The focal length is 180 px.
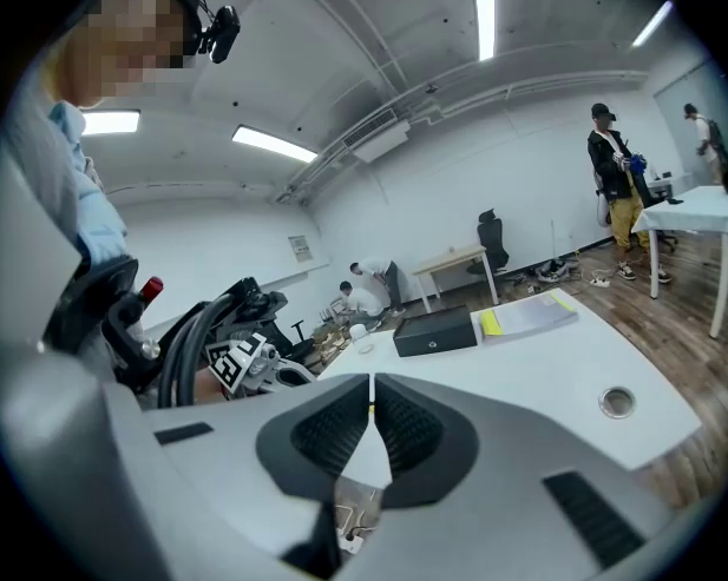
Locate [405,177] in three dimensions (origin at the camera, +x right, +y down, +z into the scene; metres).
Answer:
(0.711, -1.987, 2.759)

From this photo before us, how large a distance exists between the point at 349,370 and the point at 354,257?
10.648 feet

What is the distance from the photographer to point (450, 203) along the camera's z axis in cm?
257.1

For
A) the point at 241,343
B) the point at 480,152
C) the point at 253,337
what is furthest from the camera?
the point at 480,152

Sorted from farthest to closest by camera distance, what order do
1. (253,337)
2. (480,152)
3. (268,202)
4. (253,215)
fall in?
1. (268,202)
2. (253,215)
3. (480,152)
4. (253,337)

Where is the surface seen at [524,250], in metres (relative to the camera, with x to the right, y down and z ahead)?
(2.573, -0.633, 2.227)

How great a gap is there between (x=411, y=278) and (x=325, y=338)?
75.86 inches

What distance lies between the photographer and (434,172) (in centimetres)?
251.2

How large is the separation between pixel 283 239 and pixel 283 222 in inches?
15.83

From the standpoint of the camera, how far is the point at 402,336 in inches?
21.40

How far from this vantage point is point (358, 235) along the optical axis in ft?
11.525

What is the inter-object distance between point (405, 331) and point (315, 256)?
11.446ft

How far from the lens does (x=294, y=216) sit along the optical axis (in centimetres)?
347.8

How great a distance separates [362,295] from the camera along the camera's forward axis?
2.918 metres

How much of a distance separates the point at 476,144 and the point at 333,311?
3.930 metres

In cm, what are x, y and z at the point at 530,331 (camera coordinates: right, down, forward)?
(42.9, 11.1, 35.3)

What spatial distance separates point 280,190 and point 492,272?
370.4cm

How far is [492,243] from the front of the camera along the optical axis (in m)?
2.197

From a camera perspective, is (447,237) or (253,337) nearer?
(253,337)

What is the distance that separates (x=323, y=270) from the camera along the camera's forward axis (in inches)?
152.64

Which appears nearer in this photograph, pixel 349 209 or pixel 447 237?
pixel 447 237

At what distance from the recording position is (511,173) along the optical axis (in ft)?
6.409

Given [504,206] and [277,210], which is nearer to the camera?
[504,206]
